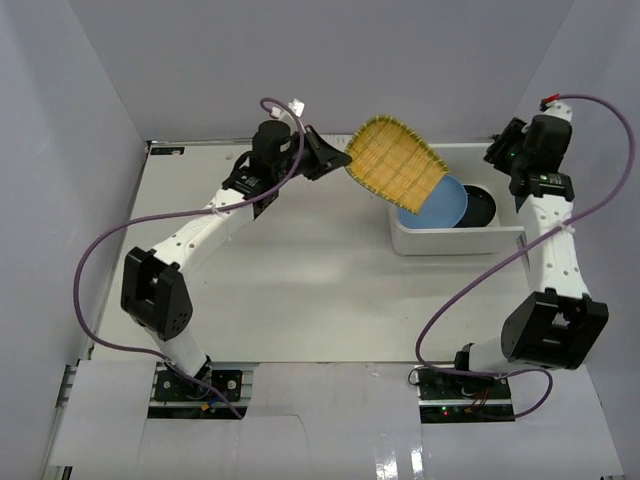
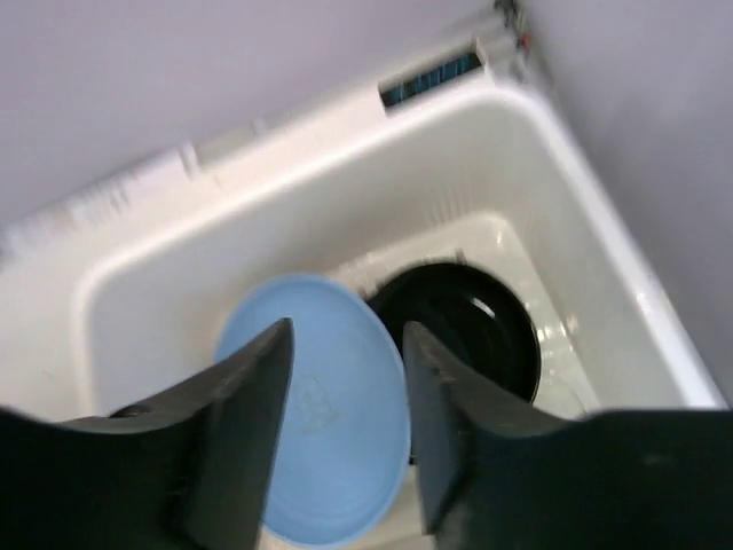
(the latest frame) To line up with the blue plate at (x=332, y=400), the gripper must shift left.
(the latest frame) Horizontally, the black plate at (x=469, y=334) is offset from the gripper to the right.
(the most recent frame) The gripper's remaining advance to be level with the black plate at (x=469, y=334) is ten centimetres.
